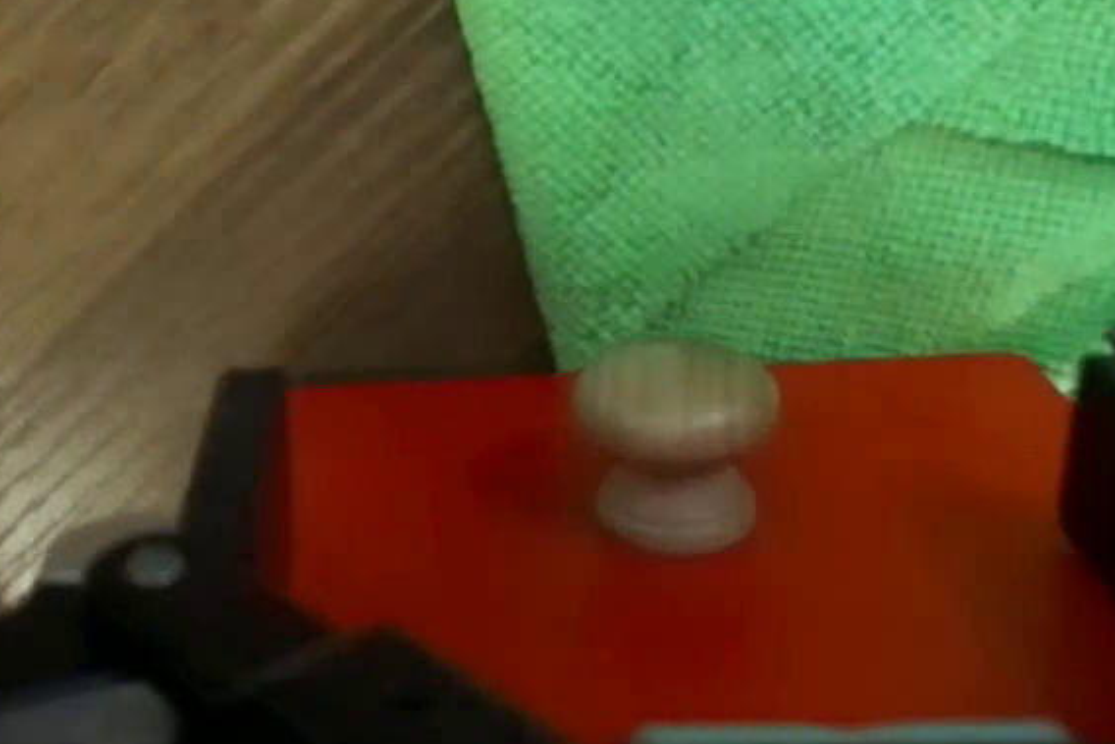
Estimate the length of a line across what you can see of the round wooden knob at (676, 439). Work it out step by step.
Real span: about 2.5 cm
Edges: (676, 342), (676, 552)
Span in pixels = 552 - 342 = 210 px
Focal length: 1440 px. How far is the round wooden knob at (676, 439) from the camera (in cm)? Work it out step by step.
Distance = focal length * real span / span in pixels = 1440 * 2.5 / 210 = 17.1 cm
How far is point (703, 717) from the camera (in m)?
0.137
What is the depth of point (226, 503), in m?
0.126
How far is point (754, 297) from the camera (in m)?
0.214
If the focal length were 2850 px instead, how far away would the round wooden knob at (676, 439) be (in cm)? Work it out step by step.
Distance = focal length * real span / span in pixels = 2850 * 2.5 / 210 = 33.9 cm
